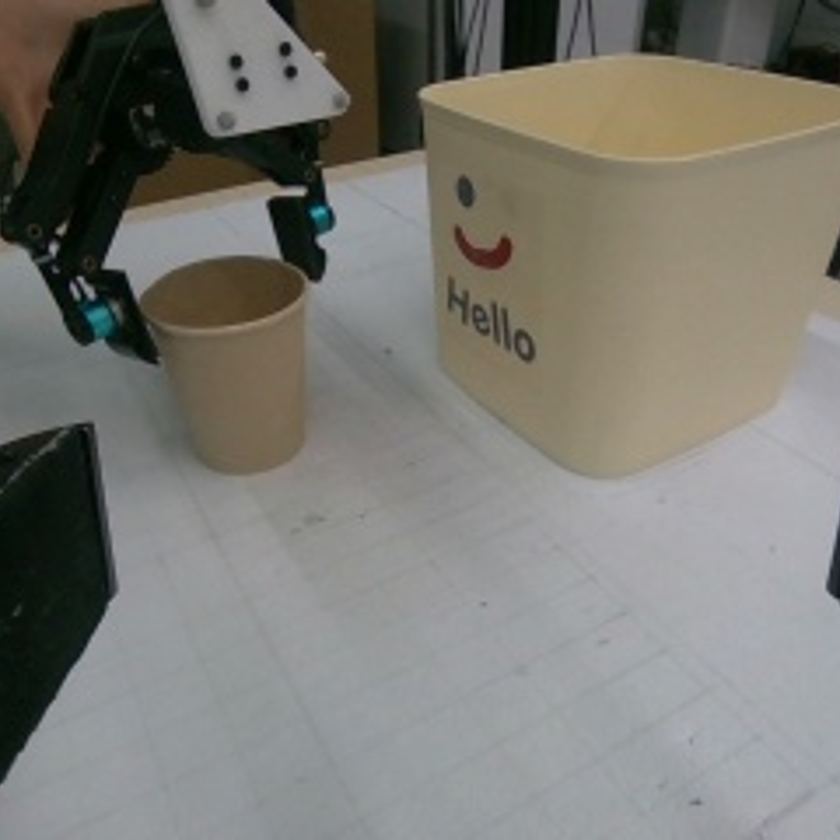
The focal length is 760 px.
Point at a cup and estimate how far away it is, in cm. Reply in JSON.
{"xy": [243, 358], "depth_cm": 31.4}
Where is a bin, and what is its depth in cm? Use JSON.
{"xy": [645, 246], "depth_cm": 27.5}
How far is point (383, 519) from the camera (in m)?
0.325
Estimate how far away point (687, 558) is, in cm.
29.8
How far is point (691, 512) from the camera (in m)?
0.319
